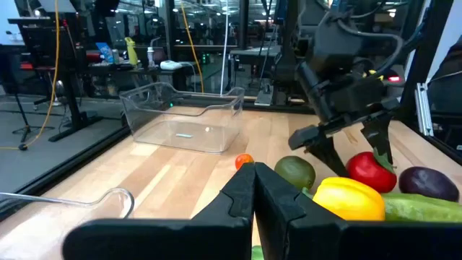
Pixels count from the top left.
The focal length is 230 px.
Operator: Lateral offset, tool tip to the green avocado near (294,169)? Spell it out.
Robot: eight centimetres to the right
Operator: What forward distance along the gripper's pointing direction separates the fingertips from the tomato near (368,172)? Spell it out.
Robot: twenty centimetres
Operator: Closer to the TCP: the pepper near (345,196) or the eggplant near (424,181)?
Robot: the pepper
